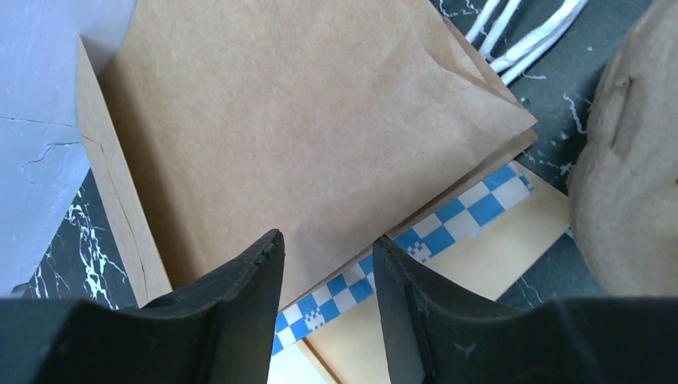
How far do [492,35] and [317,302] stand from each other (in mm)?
151

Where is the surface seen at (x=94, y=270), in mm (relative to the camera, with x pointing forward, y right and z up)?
(378, -264, -83)

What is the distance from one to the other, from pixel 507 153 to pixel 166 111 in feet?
0.75

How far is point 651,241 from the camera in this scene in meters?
0.09

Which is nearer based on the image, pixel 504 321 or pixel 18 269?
pixel 504 321

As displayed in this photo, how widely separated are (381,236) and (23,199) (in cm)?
43.4

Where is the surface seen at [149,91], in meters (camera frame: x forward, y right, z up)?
(0.262, -0.140, 0.079)

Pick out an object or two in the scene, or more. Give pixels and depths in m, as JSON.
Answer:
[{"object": "flat brown paper bag", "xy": [305, 119], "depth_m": 0.179}, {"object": "blue-and-white checked sheet", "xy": [456, 211], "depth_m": 0.142}]

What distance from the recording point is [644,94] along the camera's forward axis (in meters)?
0.08

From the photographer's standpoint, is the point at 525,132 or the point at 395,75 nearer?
the point at 525,132

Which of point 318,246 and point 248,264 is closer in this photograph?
point 248,264

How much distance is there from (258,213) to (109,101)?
19.9 centimetres

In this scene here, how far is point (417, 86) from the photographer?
13.8 cm

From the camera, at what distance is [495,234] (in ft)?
0.52

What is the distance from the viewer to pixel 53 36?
25.9cm

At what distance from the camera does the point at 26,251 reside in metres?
0.45

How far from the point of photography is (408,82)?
0.14 meters

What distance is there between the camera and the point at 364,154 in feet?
0.52
